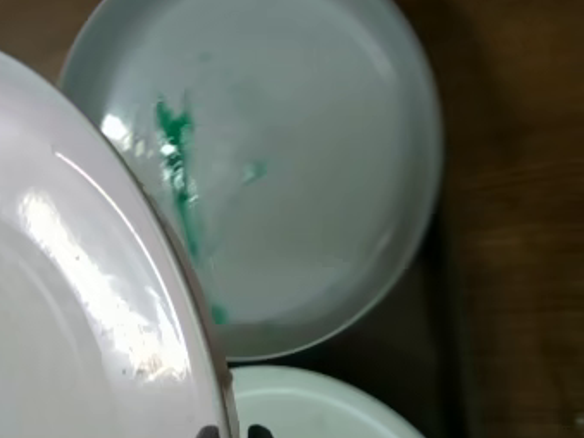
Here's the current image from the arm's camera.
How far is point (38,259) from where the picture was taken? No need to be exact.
About 12 cm.
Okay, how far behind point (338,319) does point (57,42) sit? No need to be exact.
About 8 cm.
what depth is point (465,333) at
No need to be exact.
About 24 cm.
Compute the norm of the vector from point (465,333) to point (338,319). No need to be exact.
About 5 cm.
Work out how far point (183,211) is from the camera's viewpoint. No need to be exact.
About 27 cm.
